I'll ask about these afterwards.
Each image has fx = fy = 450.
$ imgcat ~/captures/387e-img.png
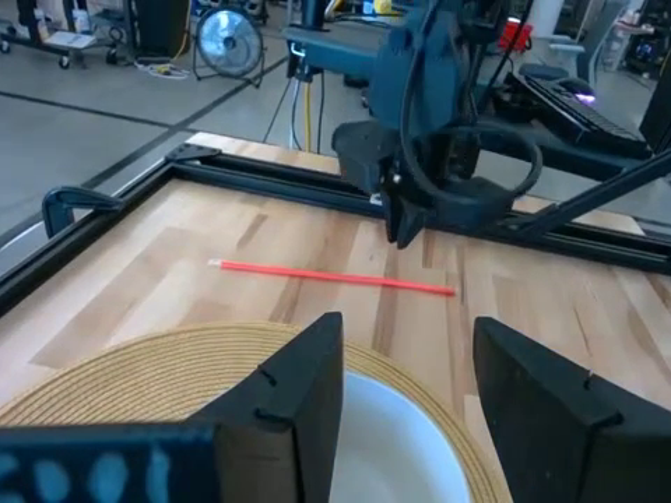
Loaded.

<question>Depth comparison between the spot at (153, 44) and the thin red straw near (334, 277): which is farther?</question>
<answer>the spot at (153, 44)</answer>
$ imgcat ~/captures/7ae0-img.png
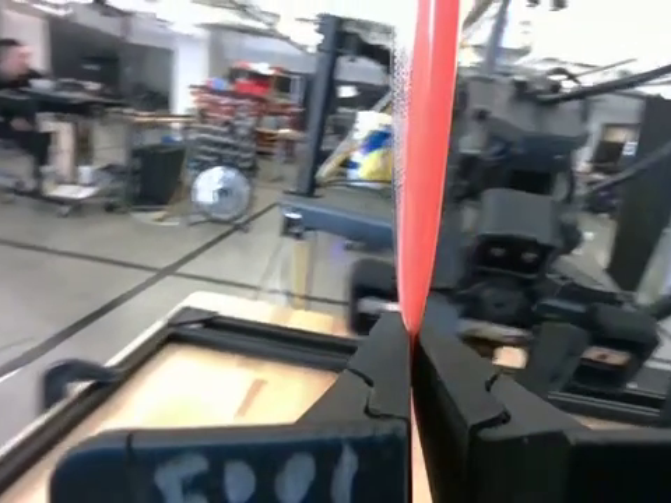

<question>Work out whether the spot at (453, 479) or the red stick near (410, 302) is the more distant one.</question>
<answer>the red stick near (410, 302)</answer>
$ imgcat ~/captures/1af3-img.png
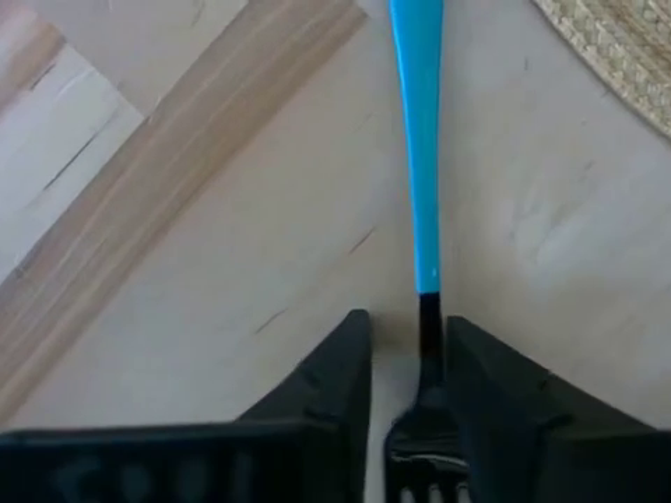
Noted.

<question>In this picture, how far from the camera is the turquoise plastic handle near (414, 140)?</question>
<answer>9.0 cm</answer>
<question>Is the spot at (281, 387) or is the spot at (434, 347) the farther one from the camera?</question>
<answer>the spot at (434, 347)</answer>
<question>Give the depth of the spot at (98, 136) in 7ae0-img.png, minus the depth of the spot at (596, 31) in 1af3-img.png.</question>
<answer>412.0 cm</answer>
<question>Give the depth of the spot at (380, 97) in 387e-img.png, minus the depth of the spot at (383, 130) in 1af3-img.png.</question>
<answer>22.2 cm</answer>
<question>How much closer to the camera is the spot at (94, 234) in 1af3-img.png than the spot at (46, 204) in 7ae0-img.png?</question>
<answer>396.7 cm</answer>
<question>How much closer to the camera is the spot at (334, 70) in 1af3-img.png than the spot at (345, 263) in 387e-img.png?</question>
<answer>43.5 cm</answer>
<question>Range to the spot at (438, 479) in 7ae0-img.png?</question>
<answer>7.8 cm</answer>
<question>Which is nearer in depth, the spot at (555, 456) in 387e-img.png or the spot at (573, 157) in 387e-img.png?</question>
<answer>the spot at (555, 456) in 387e-img.png</answer>
